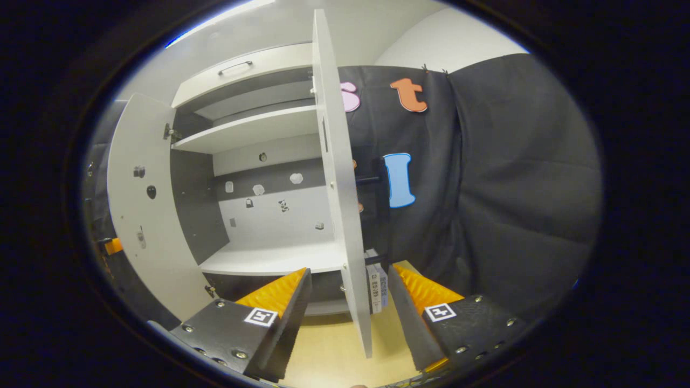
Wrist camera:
Report the depth value at pixel (427,106).
a) 35.0 inches b) 95.4 inches c) 157.4 inches d) 57.8 inches
Answer: a)
Report the depth value at the back panel at (269,209).
a) 10.8 inches b) 43.3 inches c) 27.3 inches d) 17.2 inches
Answer: c)
Report the depth value at pixel (207,242).
a) 39.9 inches b) 19.2 inches
Answer: b)
